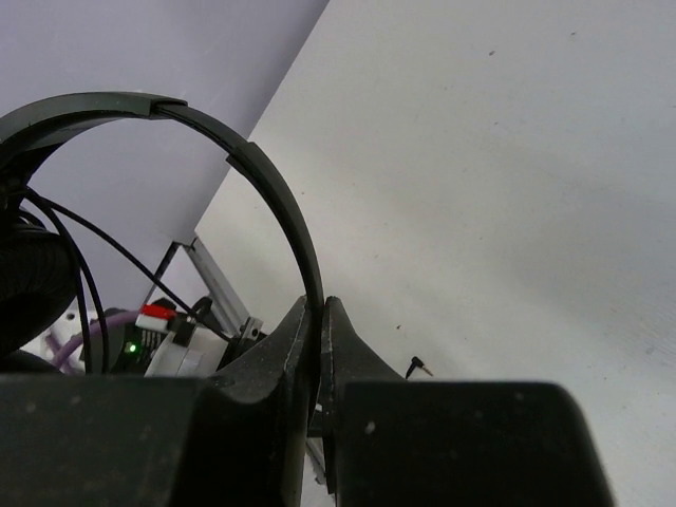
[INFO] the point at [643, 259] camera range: 13.6 in
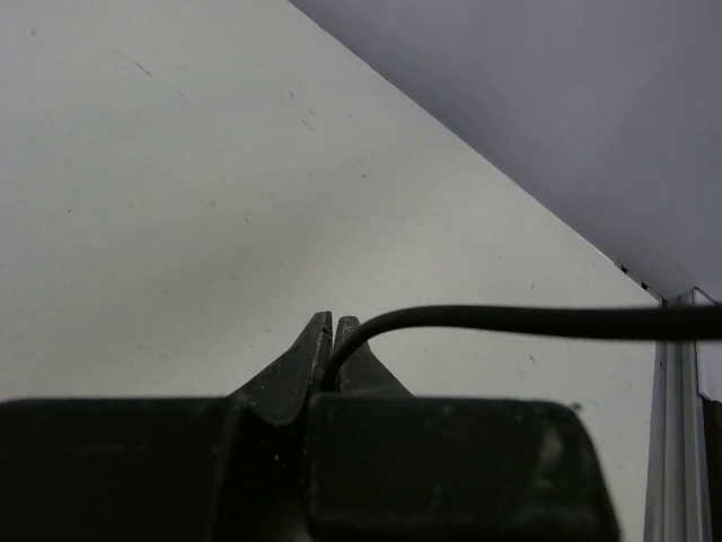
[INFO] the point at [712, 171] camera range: 18.1 in
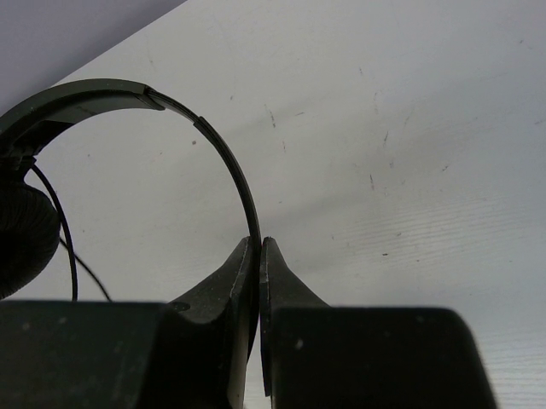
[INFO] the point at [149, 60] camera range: 19.2 in
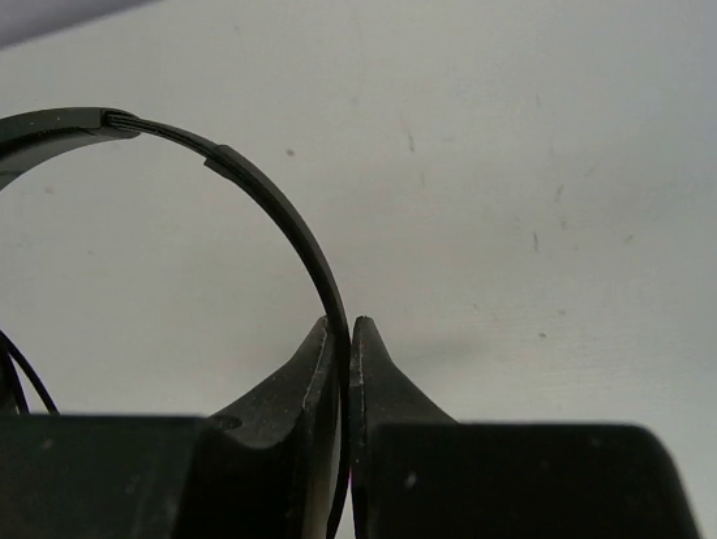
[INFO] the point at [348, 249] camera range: 16.8 in
